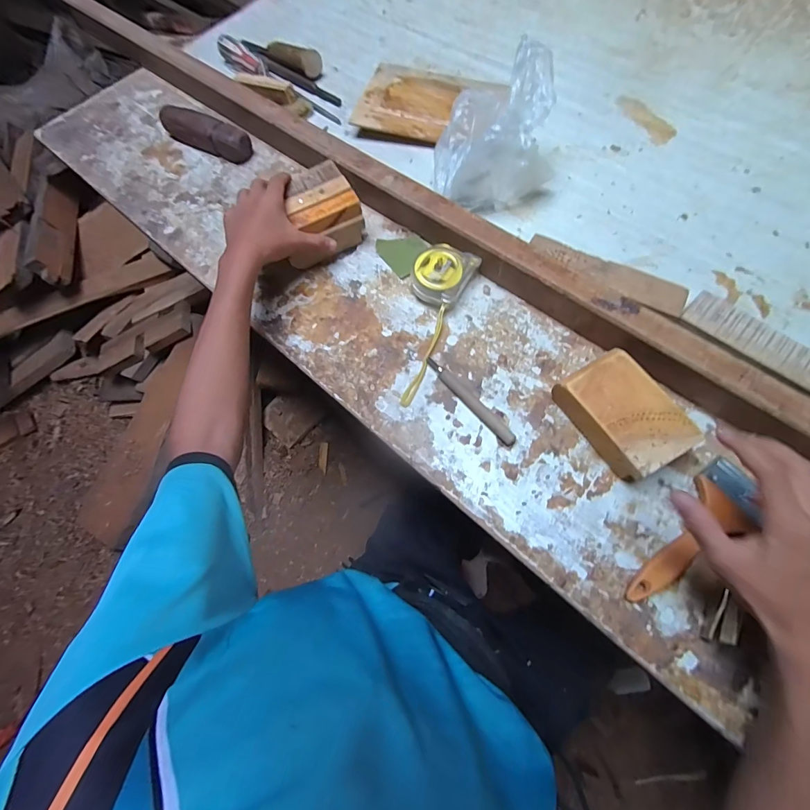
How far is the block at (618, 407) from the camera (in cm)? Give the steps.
Edge pixels: (585, 366), (668, 464)
Real span ≈ 12.5 cm
Apparent span = √((668 − 585)² + (464 − 366)²) = 128 px
Focal length ≈ 390 px
Depth = focal length × real span ÷ apparent span = 390 × 12.5 ÷ 128 = 38.1 cm
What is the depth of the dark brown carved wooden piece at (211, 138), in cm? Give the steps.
Edge pixels: (159, 113), (253, 153)
Real span ≈ 15.5 cm
Apparent span = √((253 − 159)² + (153 − 113)²) = 102 px
Depth = focal length × real span ÷ apparent span = 390 × 15.5 ÷ 102 = 59.3 cm
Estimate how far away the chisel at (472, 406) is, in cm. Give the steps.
Edge pixels: (428, 358), (514, 444)
Real span ≈ 12.8 cm
Apparent span = √((514 − 428)² + (444 − 358)²) = 122 px
Depth = focal length × real span ÷ apparent span = 390 × 12.8 ÷ 122 = 40.9 cm
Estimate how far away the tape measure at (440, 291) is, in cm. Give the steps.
Edge pixels: (473, 255), (400, 403)
Real span ≈ 18.6 cm
Apparent span = √((473 − 400)² + (403 − 255)²) = 165 px
Depth = focal length × real span ÷ apparent span = 390 × 18.6 ÷ 165 = 44.0 cm
